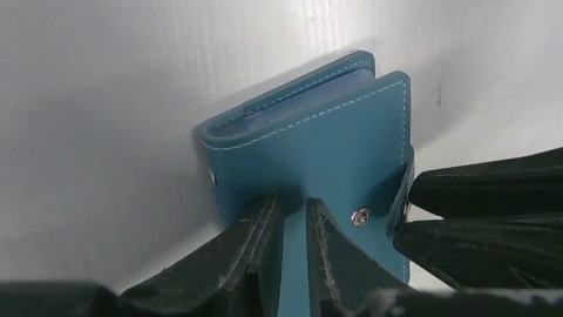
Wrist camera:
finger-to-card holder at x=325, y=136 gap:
1 inch
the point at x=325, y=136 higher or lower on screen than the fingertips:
higher
